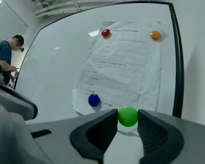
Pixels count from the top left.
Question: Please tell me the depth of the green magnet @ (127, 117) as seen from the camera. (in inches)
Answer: 4.2 inches

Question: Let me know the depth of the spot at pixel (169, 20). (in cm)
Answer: 14.0 centimetres

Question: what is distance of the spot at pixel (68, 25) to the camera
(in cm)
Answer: 38.0 centimetres

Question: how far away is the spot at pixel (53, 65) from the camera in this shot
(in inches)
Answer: 12.6 inches

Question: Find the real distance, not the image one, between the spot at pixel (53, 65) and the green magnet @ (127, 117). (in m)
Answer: 0.343 metres

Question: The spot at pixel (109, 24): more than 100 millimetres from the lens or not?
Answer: Yes

